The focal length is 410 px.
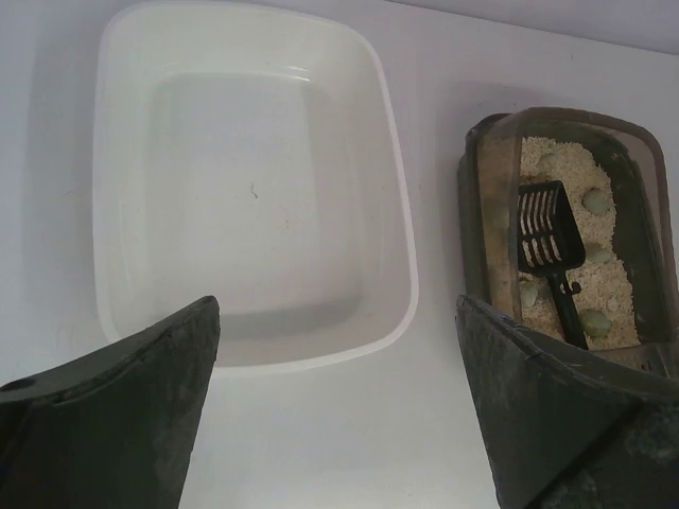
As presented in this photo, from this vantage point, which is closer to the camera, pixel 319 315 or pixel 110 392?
pixel 110 392

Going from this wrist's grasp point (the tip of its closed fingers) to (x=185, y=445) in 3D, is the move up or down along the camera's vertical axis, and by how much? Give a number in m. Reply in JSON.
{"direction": "down", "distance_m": 0.035}

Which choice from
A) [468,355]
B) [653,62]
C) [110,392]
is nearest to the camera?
[110,392]

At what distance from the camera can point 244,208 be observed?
0.443 metres

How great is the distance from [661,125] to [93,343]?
862 mm

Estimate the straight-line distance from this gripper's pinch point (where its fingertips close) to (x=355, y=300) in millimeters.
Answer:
303

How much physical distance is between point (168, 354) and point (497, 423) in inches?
3.50

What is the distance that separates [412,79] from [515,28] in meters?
0.223

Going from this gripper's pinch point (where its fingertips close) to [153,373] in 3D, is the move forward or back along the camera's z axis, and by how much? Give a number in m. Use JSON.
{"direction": "back", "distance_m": 0.052}

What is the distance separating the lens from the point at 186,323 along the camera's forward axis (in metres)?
0.117

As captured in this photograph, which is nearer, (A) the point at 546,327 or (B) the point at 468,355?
(B) the point at 468,355

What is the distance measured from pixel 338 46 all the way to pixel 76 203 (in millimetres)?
322

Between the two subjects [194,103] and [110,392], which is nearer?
[110,392]

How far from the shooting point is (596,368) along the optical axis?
81 mm

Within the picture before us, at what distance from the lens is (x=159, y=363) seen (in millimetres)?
100

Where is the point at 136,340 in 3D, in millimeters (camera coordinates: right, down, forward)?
(-51, 21, 102)

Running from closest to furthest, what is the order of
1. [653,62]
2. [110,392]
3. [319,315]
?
1. [110,392]
2. [319,315]
3. [653,62]

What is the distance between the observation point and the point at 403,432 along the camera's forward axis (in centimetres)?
43.3

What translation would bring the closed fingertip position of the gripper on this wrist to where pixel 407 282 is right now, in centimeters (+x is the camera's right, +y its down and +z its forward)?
(6.5, 0.8, 24.6)

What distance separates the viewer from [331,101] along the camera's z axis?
0.503 metres

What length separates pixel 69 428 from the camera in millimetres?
68

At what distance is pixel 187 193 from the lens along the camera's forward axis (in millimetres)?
431

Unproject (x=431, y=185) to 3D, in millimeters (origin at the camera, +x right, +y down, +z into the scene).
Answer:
(111, -88, 519)

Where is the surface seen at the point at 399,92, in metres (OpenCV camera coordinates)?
(0.074, -0.213, 0.541)

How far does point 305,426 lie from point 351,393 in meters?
0.057

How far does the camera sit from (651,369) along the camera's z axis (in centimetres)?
47.1

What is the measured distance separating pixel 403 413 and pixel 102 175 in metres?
0.366
